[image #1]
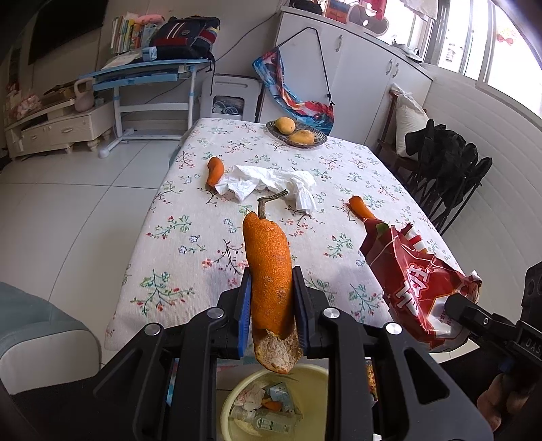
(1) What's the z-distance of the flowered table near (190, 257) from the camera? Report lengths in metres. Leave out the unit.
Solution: 0.191
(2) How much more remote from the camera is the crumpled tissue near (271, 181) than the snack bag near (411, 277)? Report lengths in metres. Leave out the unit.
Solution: 0.159
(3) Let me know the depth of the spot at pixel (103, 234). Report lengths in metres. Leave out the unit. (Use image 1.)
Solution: 0.641
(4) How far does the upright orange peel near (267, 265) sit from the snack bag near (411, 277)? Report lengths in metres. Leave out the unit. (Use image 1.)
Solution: 0.113
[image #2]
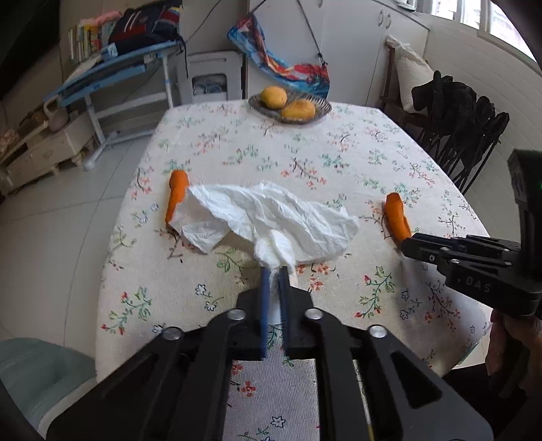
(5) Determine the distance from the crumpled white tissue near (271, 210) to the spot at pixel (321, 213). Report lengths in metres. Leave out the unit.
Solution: 0.038
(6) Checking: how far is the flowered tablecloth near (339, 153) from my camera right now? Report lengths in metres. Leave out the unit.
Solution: 0.271
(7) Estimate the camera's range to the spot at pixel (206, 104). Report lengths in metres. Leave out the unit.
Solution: 0.352
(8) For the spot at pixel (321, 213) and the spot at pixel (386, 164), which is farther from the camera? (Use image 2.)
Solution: spot at pixel (386, 164)
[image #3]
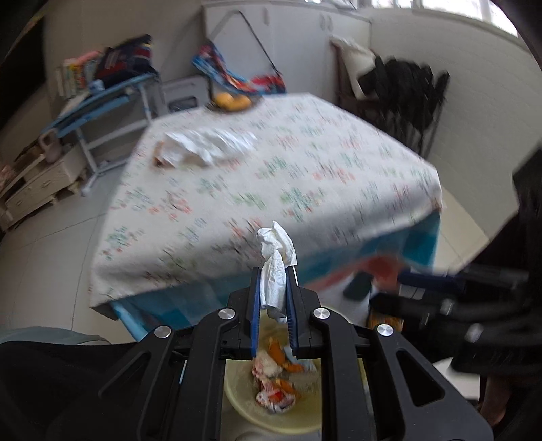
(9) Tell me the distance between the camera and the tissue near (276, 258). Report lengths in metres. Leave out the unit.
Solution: 0.114
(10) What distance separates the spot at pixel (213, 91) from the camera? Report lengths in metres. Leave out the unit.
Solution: 1.112
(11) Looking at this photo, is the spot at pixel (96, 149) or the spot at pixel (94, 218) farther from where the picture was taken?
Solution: spot at pixel (96, 149)
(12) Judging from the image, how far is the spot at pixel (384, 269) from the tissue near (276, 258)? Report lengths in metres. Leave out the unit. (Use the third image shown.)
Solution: 0.366
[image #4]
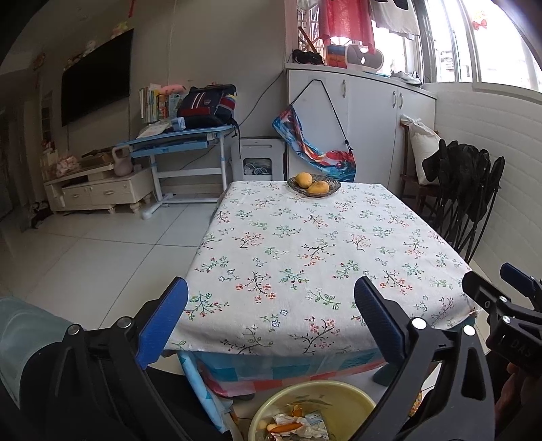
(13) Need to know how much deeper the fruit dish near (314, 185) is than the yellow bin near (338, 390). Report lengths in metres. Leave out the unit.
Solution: 0.266
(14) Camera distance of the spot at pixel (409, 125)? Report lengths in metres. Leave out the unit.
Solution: 1.140
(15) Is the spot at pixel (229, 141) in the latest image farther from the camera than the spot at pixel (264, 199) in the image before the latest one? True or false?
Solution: True.
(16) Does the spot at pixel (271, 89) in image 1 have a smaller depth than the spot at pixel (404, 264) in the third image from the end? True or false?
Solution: False.
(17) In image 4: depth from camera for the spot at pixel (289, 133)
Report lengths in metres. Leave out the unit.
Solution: 1.235
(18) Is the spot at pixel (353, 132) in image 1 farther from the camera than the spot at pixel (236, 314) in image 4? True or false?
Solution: True.
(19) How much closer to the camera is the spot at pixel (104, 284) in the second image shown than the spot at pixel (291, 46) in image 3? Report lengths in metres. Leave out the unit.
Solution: 0.871
